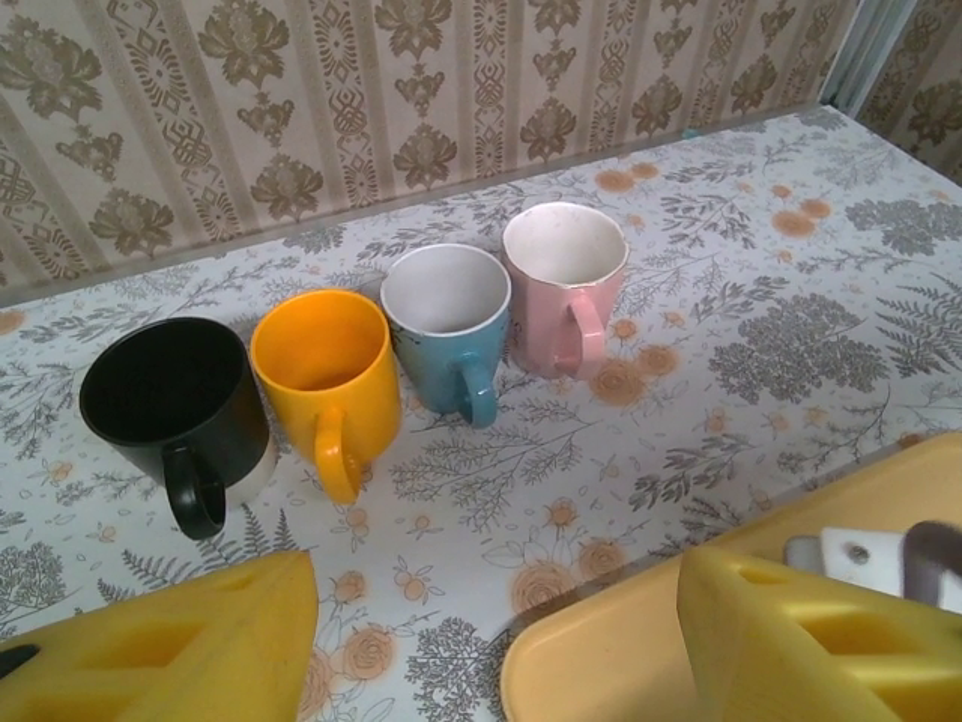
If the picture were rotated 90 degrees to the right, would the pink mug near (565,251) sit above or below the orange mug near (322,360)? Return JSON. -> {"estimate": "below"}
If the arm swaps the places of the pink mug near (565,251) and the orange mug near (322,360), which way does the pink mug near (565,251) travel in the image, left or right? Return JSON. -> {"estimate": "left"}
